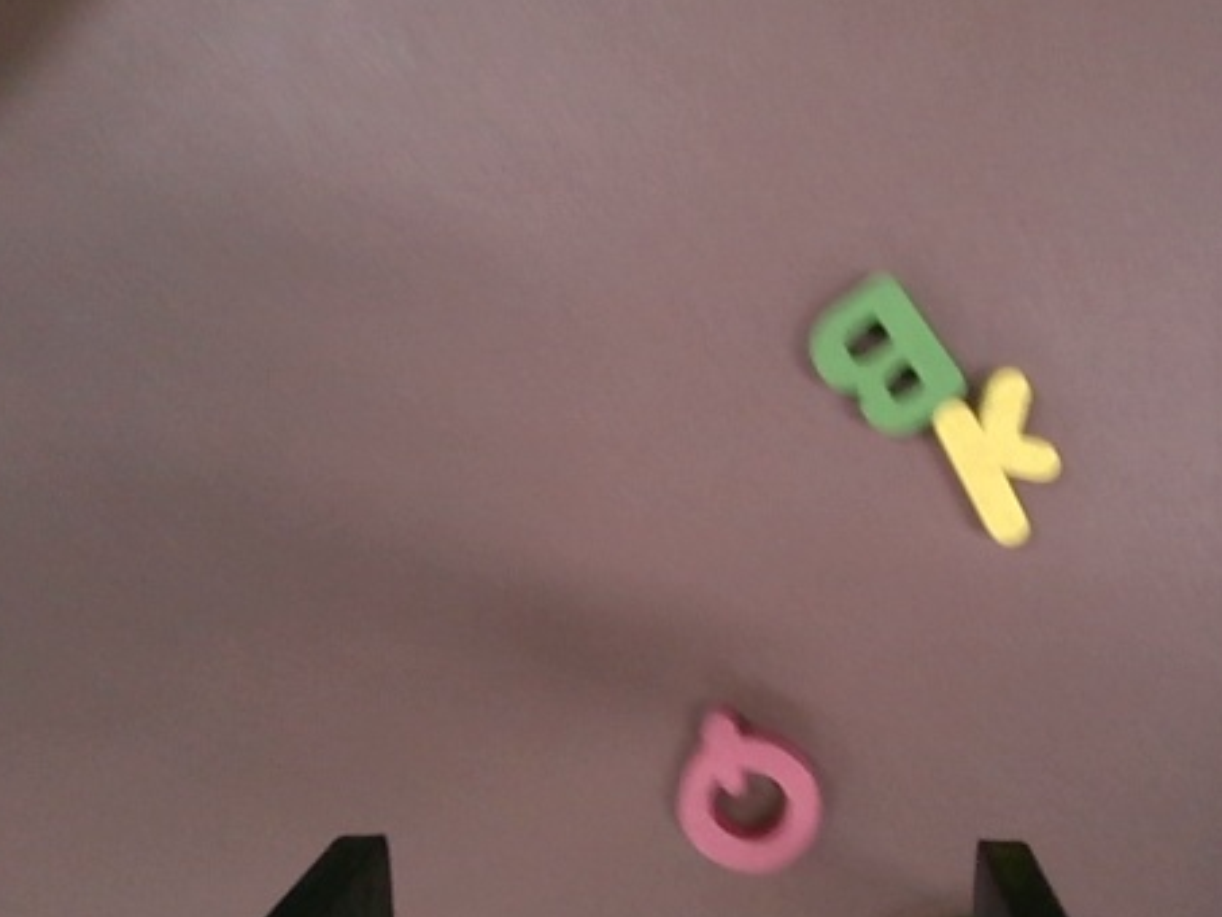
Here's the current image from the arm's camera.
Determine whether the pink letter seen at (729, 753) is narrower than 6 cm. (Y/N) Y.
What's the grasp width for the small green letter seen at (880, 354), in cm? 3.2 cm.
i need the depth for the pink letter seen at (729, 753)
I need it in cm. 24.0 cm.
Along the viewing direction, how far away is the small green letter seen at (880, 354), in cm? 22.3 cm.
